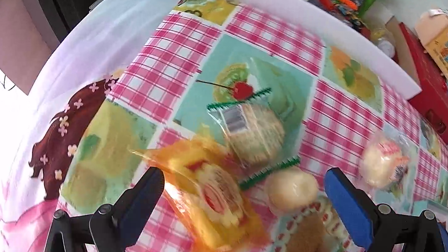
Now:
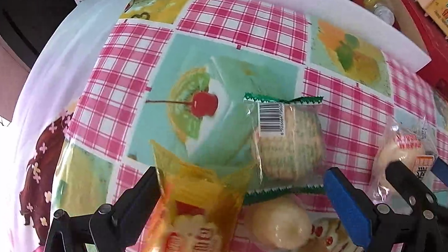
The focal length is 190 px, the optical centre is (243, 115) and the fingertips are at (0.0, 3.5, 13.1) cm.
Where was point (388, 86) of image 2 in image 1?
[380, 104]
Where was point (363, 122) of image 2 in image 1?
[357, 127]
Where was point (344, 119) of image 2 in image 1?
[343, 122]
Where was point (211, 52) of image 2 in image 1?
[251, 54]
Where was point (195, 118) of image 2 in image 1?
[235, 100]
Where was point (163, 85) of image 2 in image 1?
[211, 71]
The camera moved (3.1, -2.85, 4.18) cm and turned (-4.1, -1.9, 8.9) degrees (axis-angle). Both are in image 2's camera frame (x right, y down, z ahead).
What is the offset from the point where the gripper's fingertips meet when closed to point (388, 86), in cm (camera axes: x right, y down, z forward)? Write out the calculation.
In image 1: (380, 104)
Lens distortion: too large to triangulate
Depth ≈ 17.7 cm
Right of the camera ≈ 17.4 cm
Down from the camera ≈ -3.4 cm
Offset = (right, down, depth) - fingertips = (17.4, -3.4, 17.7) - (0.0, 3.5, 13.1) = (17.4, -6.9, 4.6) cm
Would the fingertips close on that exact spot? no
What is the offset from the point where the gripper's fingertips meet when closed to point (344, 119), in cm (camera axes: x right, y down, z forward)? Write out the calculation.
In image 1: (343, 122)
Lens distortion: noticeable, but triangulation still works here
Without the rotation = (343, 122) rotated by (4.1, 1.9, -8.9) degrees = (350, 92)
Disparity in y = 92 - 119 = -27 px
Pixels from centre = 92 - 115 = -23 px
Depth = (focal length · move down - pixels from centre · move ahead) / disparity = (190 · (-2.85) - (-23) · 4.18) / (-27) = (-541.5 - (-96.14)) / (-27) = -445.36 / (-27) = 16.5 cm
Right of the camera ≈ 9.8 cm
Down from the camera ≈ 0.4 cm
Offset = (right, down, depth) - fingertips = (9.8, 0.4, 16.5) - (0.0, 3.5, 13.1) = (9.8, -3.1, 3.4) cm
Would the fingertips close on that exact spot? no
